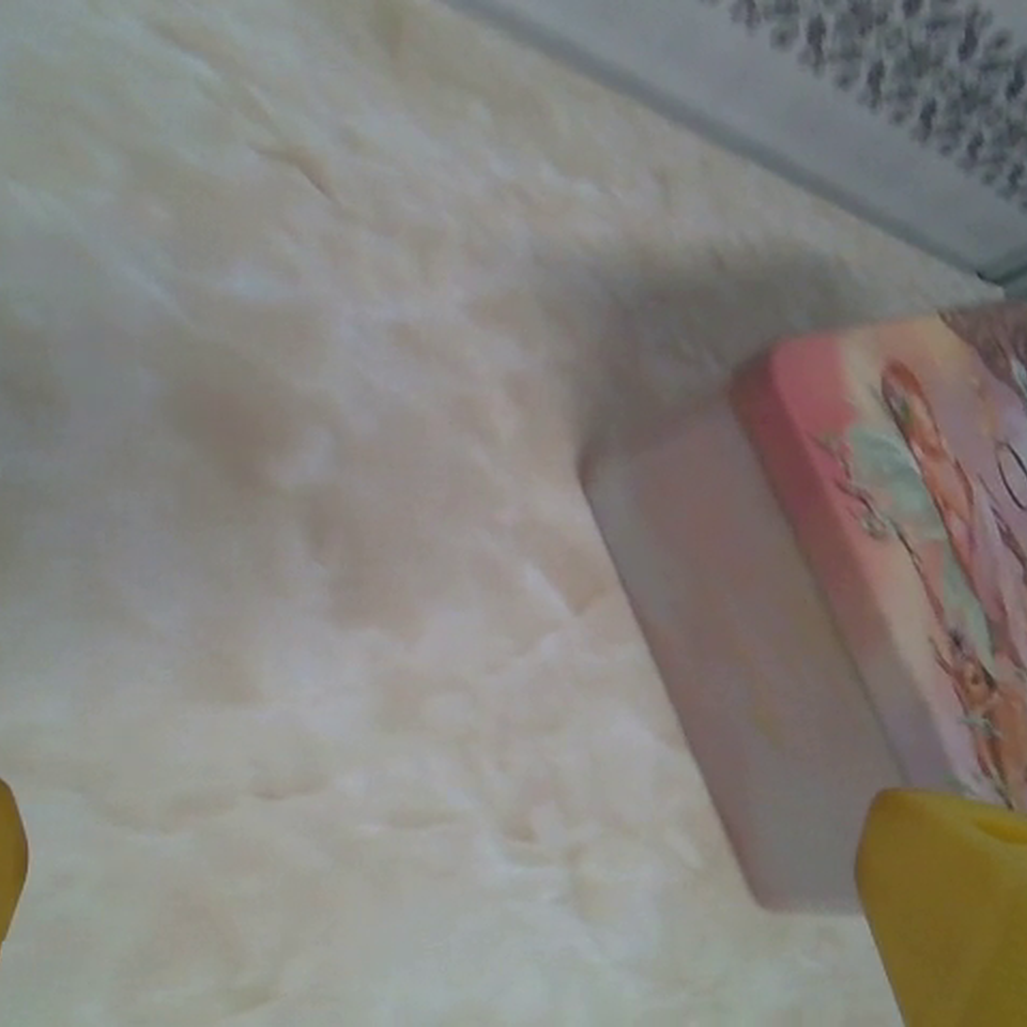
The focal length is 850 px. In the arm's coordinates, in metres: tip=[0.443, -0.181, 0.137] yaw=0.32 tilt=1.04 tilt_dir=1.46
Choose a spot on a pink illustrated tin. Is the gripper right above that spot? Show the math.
Pink illustrated tin: pixel (871, 557)
Where the gripper would land: (123, 867)
Gap right in the picture ≈ 0.163 m
Gap up in the picture ≈ 0.081 m
Picture right, in the arm's axes = (cos(yaw), sin(yaw)) = (cos(0.32), sin(0.32)) = (0.949, 0.315)
Picture up, in the arm's axes = (-sin(yaw), cos(yaw)) = (-0.315, 0.949)
Move = gap right × picture right + gap up × picture up = 0.163 × (0.949, 0.315) + 0.081 × (-0.315, 0.949) = (0.129, 0.128) m
Goal = tip + move = (0.443, -0.181) + (0.129, 0.128) = (0.572, -0.053) m
Length of the move = √(0.129² + 0.128²) = 0.182 m
Lined up (within 0.02 m)? 0.182 ≥ 0.02, so no
